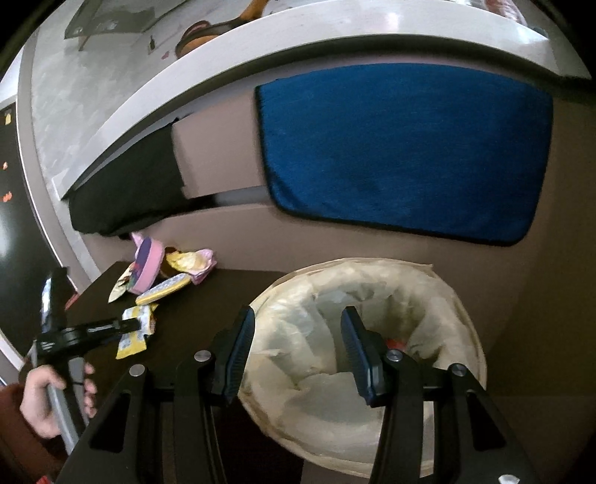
Looking at this photo, what's the depth of the surface at x=373, y=169? 229mm.
How far is the surface at x=472, y=155 from me, looking through this camera? 177mm.
Depth reading at the surface at x=386, y=378? 68mm.
